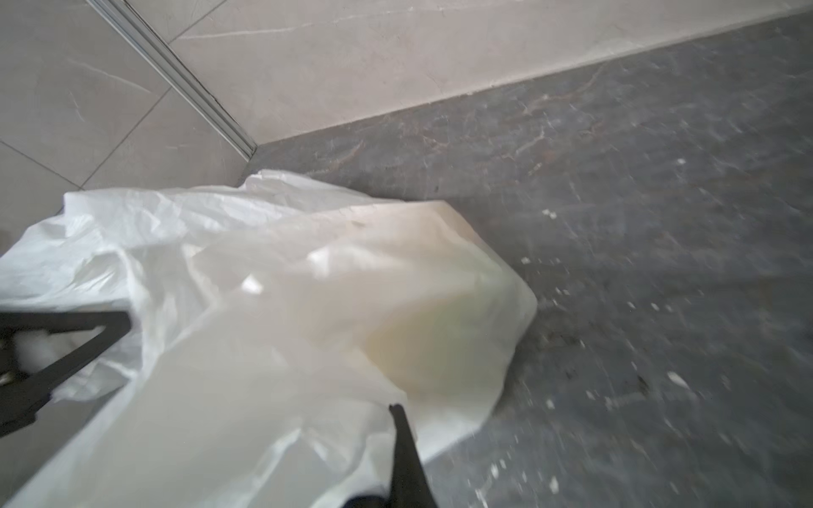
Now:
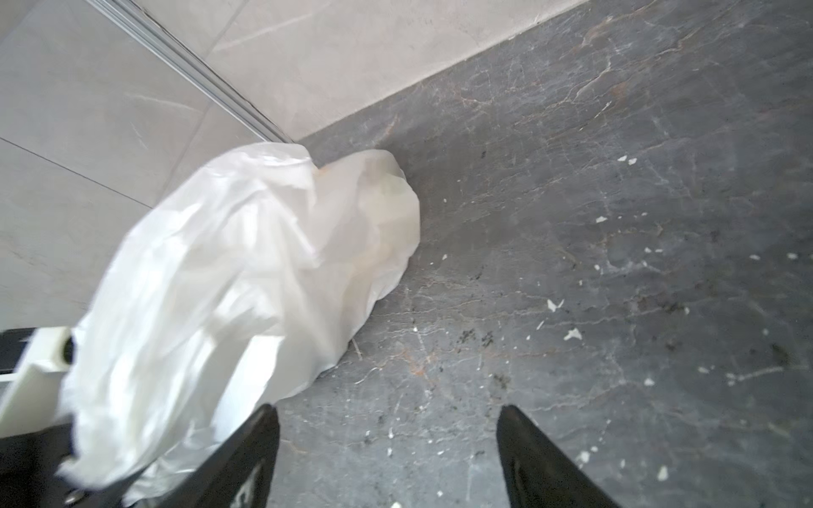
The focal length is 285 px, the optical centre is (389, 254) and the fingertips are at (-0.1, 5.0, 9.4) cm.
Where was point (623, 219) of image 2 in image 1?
[542, 262]
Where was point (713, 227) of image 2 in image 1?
[605, 277]
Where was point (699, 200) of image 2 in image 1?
[597, 255]
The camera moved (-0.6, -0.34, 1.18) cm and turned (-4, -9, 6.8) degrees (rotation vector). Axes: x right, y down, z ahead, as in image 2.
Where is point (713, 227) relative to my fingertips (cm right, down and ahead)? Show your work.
In image 1: (605, 277)
Lens distortion: small
Corrected for the turn = (605, 277) rotated by (4, 9, -6.8) degrees = (686, 227)
Shift in x = 686 - 713 = -27 px
Pixels from centre = 686 - 389 = 297 px
Depth = (focal length * move right - pixels from centre * move ahead) / shift = (285 * (-0.6) - 297 * 1.18) / (-27) = (-171 - 350.46) / (-27) = -521.46 / (-27) = 19.3 cm
Right of the camera = (x - centre x) * depth / focal length = (713 - 389) * 19.3 / 285 = 21.9 cm
Down from the camera = (y - centre y) * depth / focal length = (227 - 254) * 19.3 / 285 = -1.8 cm
Offset = (right, down, depth) - fingertips = (21.9, -1.8, 19.3) - (-0.1, 5.0, 9.4) = (22.0, -6.8, 9.9) cm
Between the fingers? no
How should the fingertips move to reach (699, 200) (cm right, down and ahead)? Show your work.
In image 1: (597, 255)
Lens distortion: small
Corrected for the turn = (597, 255) rotated by (4, 9, -6.8) degrees = (674, 202)
Shift in x = 674 - 699 = -25 px
Pixels from centre = 674 - 389 = 285 px
Depth = (focal length * move right - pixels from centre * move ahead) / shift = (285 * (-0.6) - 285 * 1.18) / (-25) = (-171 - 336.3) / (-25) = -507.3 / (-25) = 20.3 cm
Right of the camera ~ 22.2 cm
Down from the camera ~ -3.6 cm
Offset = (right, down, depth) - fingertips = (22.2, -3.6, 20.3) - (-0.1, 5.0, 9.4) = (22.3, -8.6, 10.9) cm
Between the fingers? no
